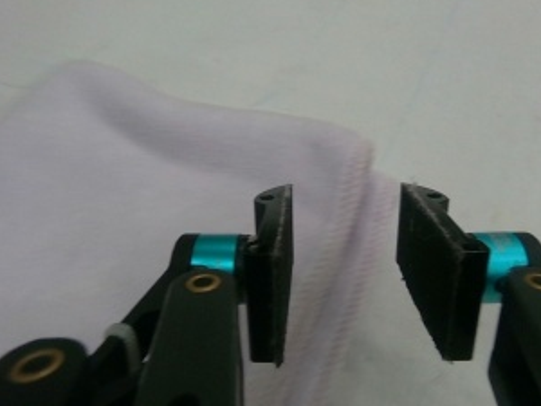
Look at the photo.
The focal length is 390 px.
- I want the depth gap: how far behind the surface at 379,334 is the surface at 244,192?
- 1.9 inches
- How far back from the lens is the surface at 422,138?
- 7.4 inches
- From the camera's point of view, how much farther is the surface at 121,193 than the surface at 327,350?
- 2.4 inches
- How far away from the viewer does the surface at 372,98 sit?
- 8.3 inches
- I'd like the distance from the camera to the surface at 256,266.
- 3.0 inches
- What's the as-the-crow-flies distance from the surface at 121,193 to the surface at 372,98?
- 5.5 inches
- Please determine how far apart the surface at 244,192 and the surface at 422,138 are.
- 3.6 inches
